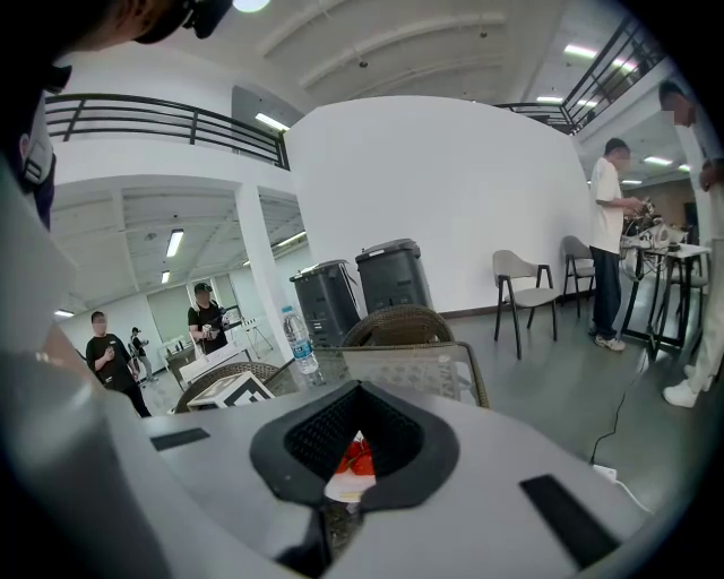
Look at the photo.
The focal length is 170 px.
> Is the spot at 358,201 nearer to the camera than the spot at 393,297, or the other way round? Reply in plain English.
It looks like the spot at 393,297 is nearer.
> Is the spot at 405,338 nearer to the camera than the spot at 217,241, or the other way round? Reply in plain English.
It looks like the spot at 405,338 is nearer.
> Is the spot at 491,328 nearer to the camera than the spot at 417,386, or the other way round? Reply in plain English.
It looks like the spot at 417,386 is nearer.
